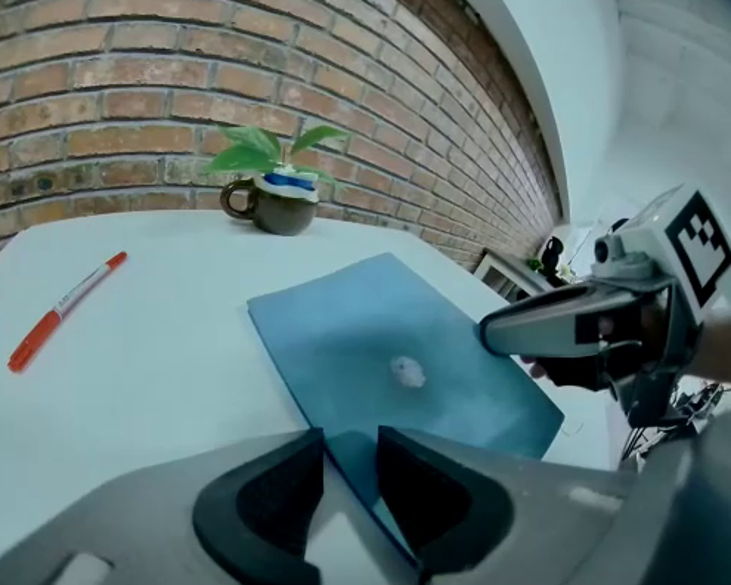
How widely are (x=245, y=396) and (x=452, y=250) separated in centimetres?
111.8

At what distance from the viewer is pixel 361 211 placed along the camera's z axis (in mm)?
625

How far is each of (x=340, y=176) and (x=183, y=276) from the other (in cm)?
46.1

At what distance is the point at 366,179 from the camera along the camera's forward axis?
57.1 cm

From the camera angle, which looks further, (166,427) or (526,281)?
(526,281)

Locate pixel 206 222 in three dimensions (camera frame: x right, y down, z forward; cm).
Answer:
(-21.5, -10.1, 26.2)

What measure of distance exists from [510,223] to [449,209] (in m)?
0.775

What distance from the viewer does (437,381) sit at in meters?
0.129

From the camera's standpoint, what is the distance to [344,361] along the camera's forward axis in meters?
0.129

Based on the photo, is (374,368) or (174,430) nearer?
(174,430)

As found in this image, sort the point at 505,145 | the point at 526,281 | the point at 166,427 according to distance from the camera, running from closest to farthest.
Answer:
the point at 166,427, the point at 505,145, the point at 526,281

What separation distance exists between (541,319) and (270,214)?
0.303 meters

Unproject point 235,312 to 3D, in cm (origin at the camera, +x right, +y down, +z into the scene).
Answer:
(-9.7, 1.3, 15.1)

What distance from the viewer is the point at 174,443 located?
0.221 ft

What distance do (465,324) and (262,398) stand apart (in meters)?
0.152

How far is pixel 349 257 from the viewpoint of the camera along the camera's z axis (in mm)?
317

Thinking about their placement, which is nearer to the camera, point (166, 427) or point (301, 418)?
point (166, 427)

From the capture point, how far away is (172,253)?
182 millimetres

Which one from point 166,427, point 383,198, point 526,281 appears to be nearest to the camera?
point 166,427

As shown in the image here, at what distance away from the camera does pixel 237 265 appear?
0.204m

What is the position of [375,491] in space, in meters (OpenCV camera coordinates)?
(0.007, 0.104, 0.091)

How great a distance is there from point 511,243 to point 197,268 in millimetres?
1900

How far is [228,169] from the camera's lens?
17.5 centimetres
